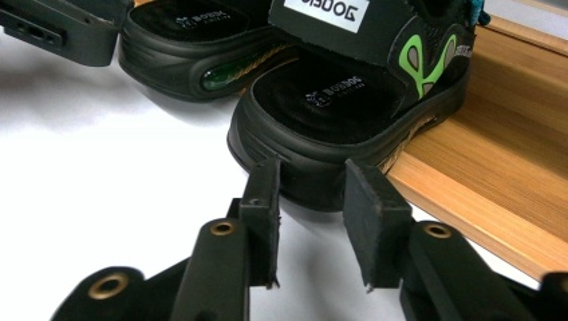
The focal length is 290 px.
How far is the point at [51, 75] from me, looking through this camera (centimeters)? Looks like 19.3cm.
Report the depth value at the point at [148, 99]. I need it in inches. The camera is 7.2in from the point at [148, 99].
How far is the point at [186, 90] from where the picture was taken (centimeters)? 14.8cm or so.
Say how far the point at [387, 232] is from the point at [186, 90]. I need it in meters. 0.120m or so.
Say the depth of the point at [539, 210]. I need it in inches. 5.7in from the camera.
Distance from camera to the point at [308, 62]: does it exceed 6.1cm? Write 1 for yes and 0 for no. 1
